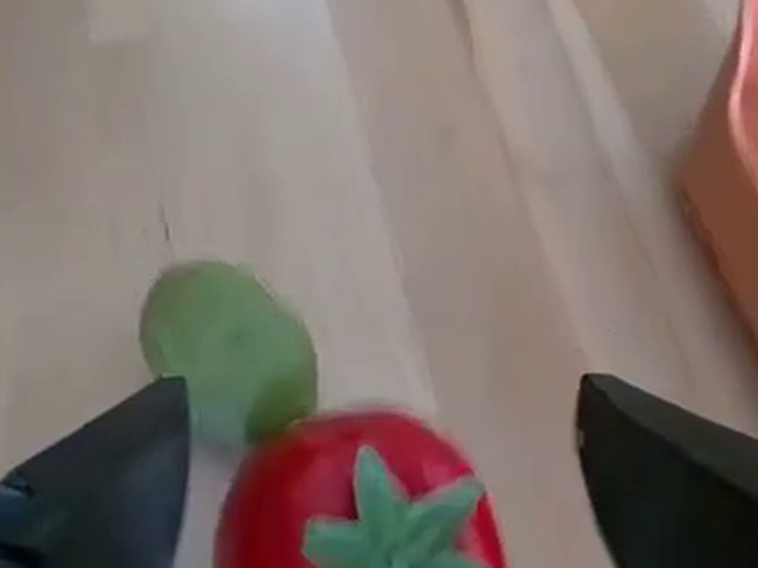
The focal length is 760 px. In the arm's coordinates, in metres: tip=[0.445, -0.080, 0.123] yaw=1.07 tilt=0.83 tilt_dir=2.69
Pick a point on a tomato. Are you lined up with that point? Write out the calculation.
Tomato: at (362, 550)
Spot straight below the gripper: (374, 497)
Error right in the picture ~ -0.003 m
Error up in the picture ~ -0.011 m
Picture right, in the arm's axes = (cos(yaw), sin(yaw)) = (cos(1.07), sin(1.07)) = (0.480, 0.877)
Picture up, in the arm's axes = (-sin(yaw), cos(yaw)) = (-0.877, 0.480)
Move = error right * picture right + error up * picture up = -0.003 * (0.480, 0.877) + (-0.011) * (-0.877, 0.480) = (0.008, -0.008) m
Target = tip + move = (0.445, -0.080) + (0.008, -0.008) = (0.453, -0.088) m
Length of the move = sqrt(0.008**2 + (-0.008)**2) = 0.011 m
Lined up (within 0.02 m)? 0.011 < 0.02, so yes
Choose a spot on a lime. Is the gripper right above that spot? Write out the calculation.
Lime: at (235, 348)
Spot straight below the gripper: (374, 497)
Error right in the picture ~ -0.035 m
Error up in the picture ~ 0.043 m
Picture right, in the arm's axes = (cos(yaw), sin(yaw)) = (cos(1.07), sin(1.07)) = (0.480, 0.877)
Picture up, in the arm's axes = (-sin(yaw), cos(yaw)) = (-0.877, 0.480)
Move = error right * picture right + error up * picture up = -0.035 * (0.480, 0.877) + 0.043 * (-0.877, 0.480) = (-0.055, -0.010) m
Target = tip + move = (0.445, -0.080) + (-0.055, -0.010) = (0.390, -0.090) m
Length of the move = sqrt((-0.055)**2 + (-0.010)**2) = 0.056 m
Lined up (within 0.02 m)? 0.056 >= 0.02, so no
